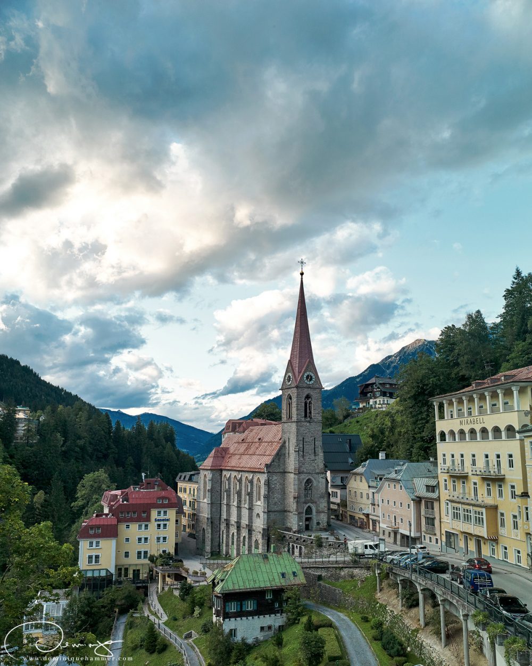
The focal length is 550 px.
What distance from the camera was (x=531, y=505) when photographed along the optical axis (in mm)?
36594

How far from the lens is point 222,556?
234 feet

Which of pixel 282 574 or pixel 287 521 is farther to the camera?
pixel 287 521

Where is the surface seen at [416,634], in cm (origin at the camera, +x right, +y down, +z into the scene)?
(859, 1723, 3167)

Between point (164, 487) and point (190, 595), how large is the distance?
2745cm

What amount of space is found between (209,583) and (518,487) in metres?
26.9

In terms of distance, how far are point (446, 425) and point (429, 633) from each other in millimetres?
20783

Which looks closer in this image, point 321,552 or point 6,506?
point 6,506

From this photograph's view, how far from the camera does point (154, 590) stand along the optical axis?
61219mm

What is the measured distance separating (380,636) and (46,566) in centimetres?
2195

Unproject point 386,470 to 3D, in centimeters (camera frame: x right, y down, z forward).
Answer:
(1492, 1697, 6862)

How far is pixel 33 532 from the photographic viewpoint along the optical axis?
68.3 ft

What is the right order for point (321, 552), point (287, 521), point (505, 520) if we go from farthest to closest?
point (287, 521)
point (321, 552)
point (505, 520)

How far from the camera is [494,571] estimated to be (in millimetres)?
36094

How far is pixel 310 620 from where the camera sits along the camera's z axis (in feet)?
120

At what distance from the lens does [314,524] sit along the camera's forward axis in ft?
206

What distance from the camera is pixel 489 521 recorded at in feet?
133

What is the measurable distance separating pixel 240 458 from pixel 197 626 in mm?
29994

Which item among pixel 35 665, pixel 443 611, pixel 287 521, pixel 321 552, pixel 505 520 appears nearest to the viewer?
pixel 35 665

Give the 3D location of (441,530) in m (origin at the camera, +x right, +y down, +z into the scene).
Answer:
(15.31, 17.27, 48.41)

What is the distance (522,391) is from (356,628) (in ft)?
64.5

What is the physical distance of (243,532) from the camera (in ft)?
225

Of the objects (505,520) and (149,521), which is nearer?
(505,520)
